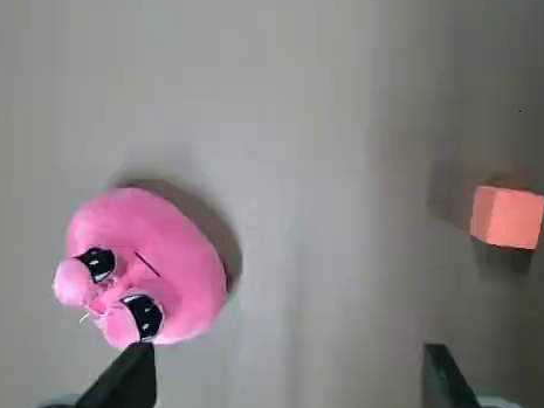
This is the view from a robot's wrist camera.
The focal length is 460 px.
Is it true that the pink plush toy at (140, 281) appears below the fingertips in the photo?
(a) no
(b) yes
a
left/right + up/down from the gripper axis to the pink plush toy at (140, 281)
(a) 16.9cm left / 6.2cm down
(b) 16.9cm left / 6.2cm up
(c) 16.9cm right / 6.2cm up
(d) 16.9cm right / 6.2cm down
a
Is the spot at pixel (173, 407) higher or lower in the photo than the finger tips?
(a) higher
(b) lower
b
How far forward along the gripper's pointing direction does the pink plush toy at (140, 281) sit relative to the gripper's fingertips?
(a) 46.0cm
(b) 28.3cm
b
